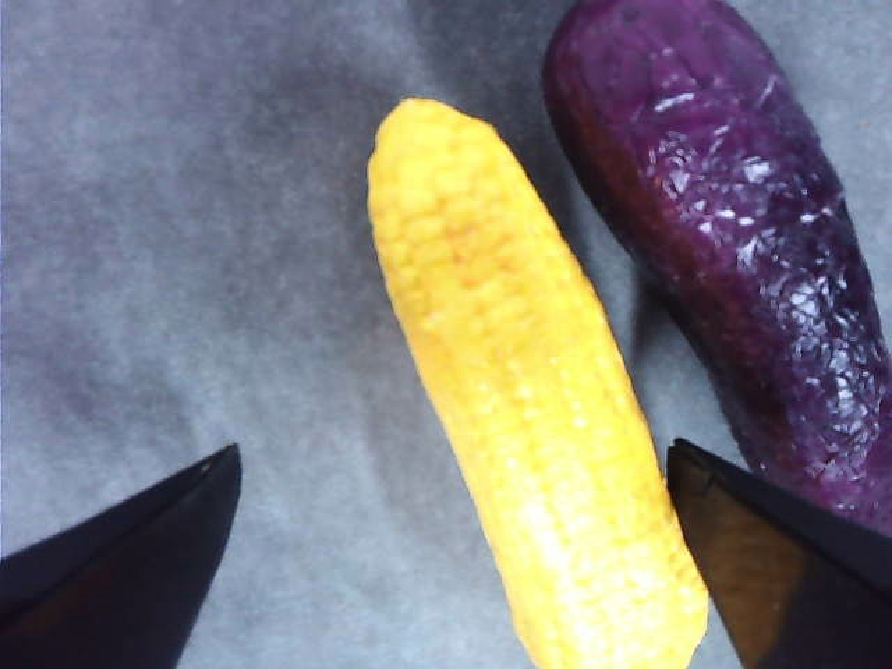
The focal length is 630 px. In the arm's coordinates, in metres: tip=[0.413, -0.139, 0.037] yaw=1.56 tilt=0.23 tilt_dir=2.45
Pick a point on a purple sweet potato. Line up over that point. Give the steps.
Purple sweet potato: at (725, 237)
Where the gripper would land: (443, 428)
Gap right in the picture: about 0.047 m
Gap up in the picture: about 0.047 m
Picture right, in the arm's axes = (cos(yaw), sin(yaw)) = (cos(1.56), sin(1.56)) = (0.011, 1.000)
Picture up, in the arm's axes = (-sin(yaw), cos(yaw)) = (-1.000, 0.011)
Move = gap right * picture right + gap up * picture up = 0.047 * (0.011, 1.000) + 0.047 * (-1.000, 0.011) = (-0.046, 0.048) m
New position = tip + move = (0.413, -0.139) + (-0.046, 0.048) = (0.367, -0.091) m
Length of the move = sqrt((-0.046)^2 + 0.048^2) = 0.066 m
Lined up before the move (within 0.02 m)? 0.066 >= 0.02, so no
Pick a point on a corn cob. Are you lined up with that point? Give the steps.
Corn cob: at (530, 392)
Where the gripper would land: (443, 428)
Gap right in the picture: about 0.011 m
Gap up in the picture: about 0.021 m
Picture right, in the arm's axes = (cos(yaw), sin(yaw)) = (cos(1.56), sin(1.56)) = (0.011, 1.000)
Picture up, in the arm's axes = (-sin(yaw), cos(yaw)) = (-1.000, 0.011)
Move = gap right * picture right + gap up * picture up = 0.011 * (0.011, 1.000) + 0.021 * (-1.000, 0.011) = (-0.021, 0.011) m
New position = tip + move = (0.413, -0.139) + (-0.021, 0.011) = (0.392, -0.128) m
Length of the move = sqrt((-0.021)^2 + 0.011^2) = 0.024 m
Lined up (within 0.02 m)? 0.024 >= 0.02, so no
